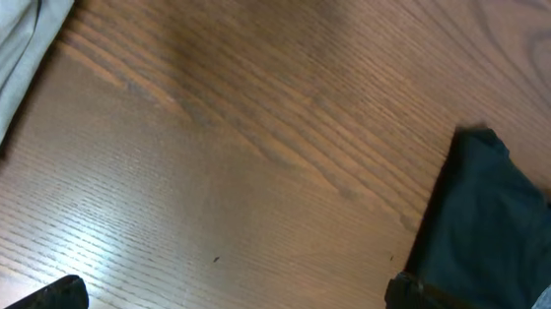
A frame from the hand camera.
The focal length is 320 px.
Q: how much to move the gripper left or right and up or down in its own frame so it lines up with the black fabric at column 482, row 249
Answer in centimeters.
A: Right 27.3 centimetres, then down 15.6 centimetres.
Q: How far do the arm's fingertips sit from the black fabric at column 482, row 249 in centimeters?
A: Around 37.9 centimetres.
